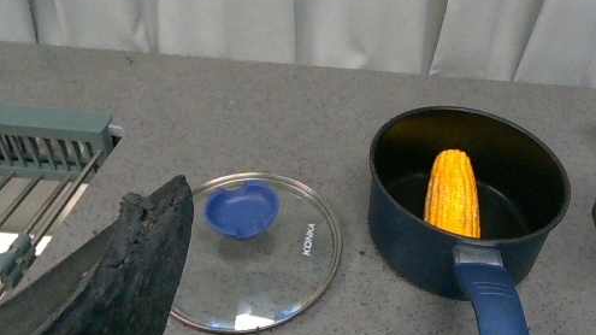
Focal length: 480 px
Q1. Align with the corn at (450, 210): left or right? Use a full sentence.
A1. The corn at (450, 210) is positioned to the gripper's right.

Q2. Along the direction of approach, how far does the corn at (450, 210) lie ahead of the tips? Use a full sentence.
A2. Looking down the gripper's axis, the fingertips are behind the corn at (450, 210) by 8.8 inches.

